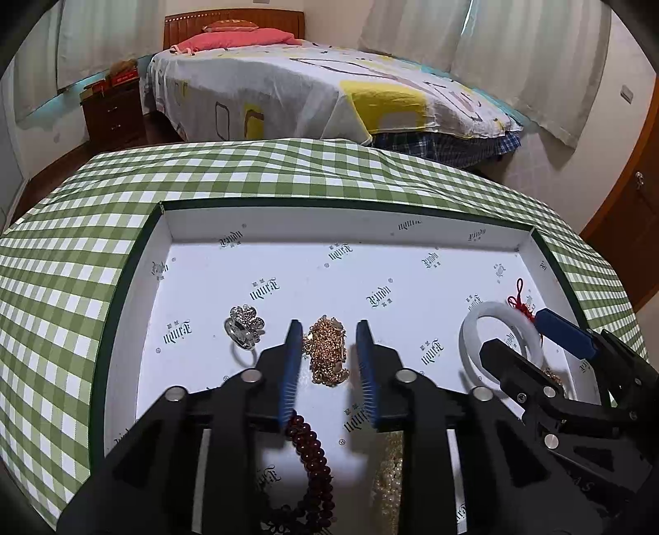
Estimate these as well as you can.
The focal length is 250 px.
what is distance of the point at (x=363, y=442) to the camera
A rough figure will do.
103 mm or so.
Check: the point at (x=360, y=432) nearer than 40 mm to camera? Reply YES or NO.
NO
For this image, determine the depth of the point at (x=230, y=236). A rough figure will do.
About 166 mm from the camera.
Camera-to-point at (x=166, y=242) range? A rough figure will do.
About 150 mm.
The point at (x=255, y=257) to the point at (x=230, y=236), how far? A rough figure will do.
It's about 25 mm.
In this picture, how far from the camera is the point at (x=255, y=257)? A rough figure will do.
162 mm, roughly.
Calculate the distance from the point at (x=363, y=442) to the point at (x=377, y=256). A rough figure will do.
Straight line: 122 mm.
